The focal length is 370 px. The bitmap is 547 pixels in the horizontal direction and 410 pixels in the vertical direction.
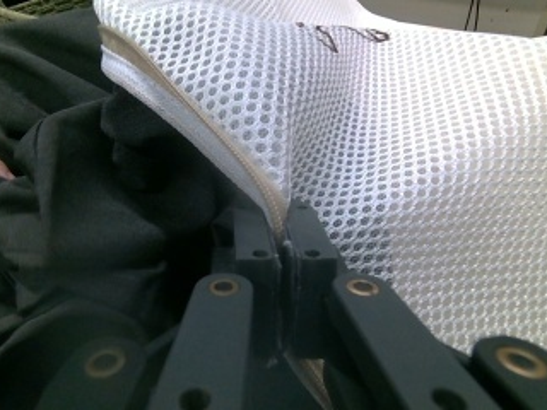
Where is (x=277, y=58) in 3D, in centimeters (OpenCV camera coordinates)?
(0.1, -4.7, 11.9)

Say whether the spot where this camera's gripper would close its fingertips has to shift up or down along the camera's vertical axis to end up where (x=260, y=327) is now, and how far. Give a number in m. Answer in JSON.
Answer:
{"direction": "down", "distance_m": 0.021}

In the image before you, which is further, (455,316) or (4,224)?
(4,224)

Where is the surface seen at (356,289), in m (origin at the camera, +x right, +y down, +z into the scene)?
(0.016, 0.016, 0.073)

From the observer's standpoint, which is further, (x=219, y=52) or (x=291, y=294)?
(x=219, y=52)

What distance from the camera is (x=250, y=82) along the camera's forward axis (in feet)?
0.34

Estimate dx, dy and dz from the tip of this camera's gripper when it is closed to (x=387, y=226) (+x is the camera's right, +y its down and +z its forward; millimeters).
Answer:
(37, 0, 5)

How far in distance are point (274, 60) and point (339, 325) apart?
3.25 inches

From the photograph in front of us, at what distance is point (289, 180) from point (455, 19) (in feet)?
5.08

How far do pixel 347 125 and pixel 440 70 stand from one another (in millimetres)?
56

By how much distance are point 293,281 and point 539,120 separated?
0.359 ft

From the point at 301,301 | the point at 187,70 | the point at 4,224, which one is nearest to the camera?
the point at 301,301

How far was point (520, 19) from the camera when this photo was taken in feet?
4.15

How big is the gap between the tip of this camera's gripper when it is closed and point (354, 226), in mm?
27

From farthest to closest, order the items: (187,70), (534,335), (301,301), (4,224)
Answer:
(4,224)
(534,335)
(187,70)
(301,301)

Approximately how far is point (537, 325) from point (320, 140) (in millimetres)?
91

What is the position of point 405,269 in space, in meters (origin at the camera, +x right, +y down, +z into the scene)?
(0.040, 0.020, 0.118)

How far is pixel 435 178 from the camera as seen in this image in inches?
4.83

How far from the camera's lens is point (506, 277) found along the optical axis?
0.421ft

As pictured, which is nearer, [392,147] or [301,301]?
[301,301]

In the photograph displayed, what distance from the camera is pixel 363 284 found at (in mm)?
75

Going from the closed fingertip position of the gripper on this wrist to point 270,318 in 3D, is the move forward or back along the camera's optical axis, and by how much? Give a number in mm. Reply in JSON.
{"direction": "back", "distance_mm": 30}

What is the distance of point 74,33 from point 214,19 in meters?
0.17

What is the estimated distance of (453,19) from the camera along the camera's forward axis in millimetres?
1363

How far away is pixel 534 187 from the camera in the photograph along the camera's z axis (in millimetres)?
131

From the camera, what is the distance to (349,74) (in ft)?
0.53

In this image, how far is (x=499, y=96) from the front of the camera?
143mm
